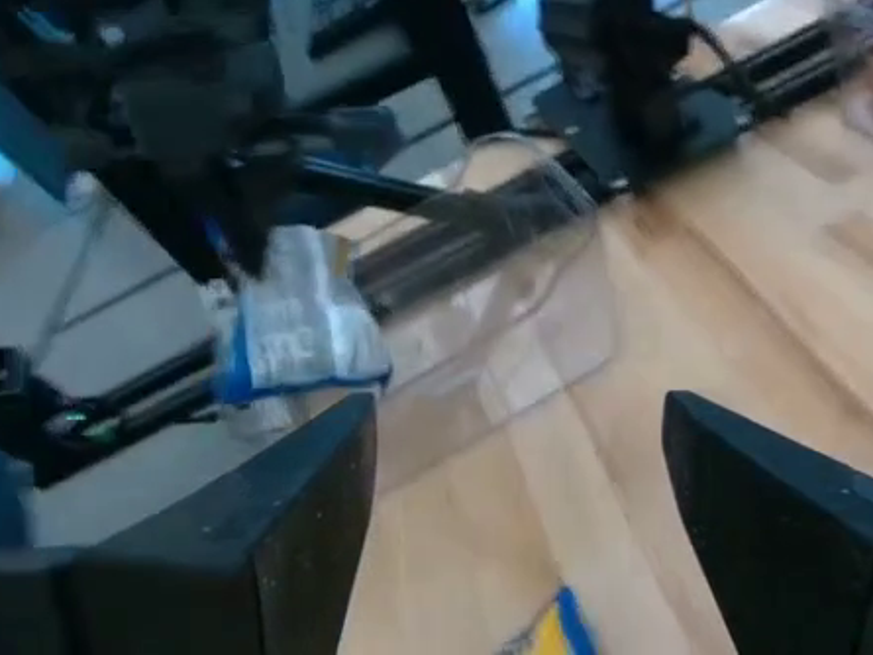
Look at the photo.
The packet at [297, 342]: left or right of the hand?
Answer:
Left
Project the fingertip-to-packet at [297, 342] vector onto the approach axis: how long is it? [cm]
Answer:
26.7 cm
